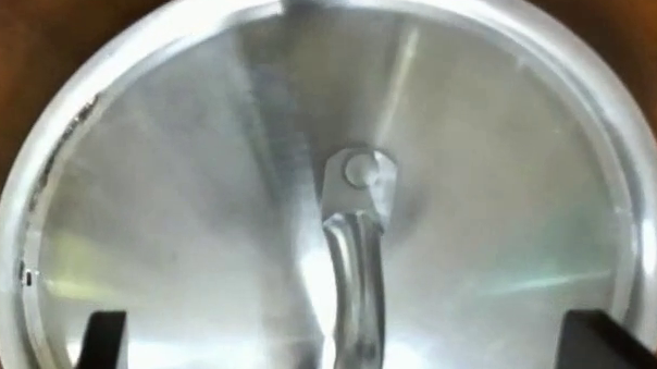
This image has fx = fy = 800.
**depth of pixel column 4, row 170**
I'd estimate 211 millimeters.

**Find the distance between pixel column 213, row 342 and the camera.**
229 millimeters.

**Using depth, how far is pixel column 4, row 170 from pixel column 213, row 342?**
Roughly 77 millimeters in a straight line.

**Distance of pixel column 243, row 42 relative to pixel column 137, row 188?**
About 48 millimeters apart.

